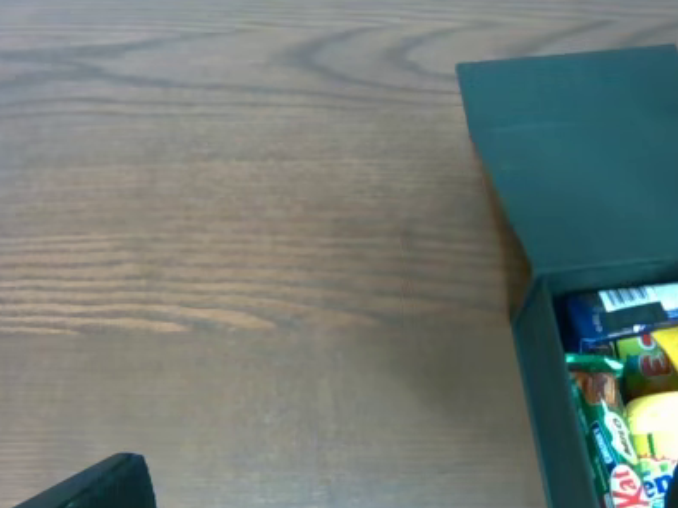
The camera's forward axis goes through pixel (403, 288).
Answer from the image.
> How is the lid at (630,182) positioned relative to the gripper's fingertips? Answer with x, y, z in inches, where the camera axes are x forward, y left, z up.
11.5, -6.3, 4.2
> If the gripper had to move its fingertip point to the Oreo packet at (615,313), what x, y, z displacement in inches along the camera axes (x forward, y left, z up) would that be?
9.0, -4.9, 0.7
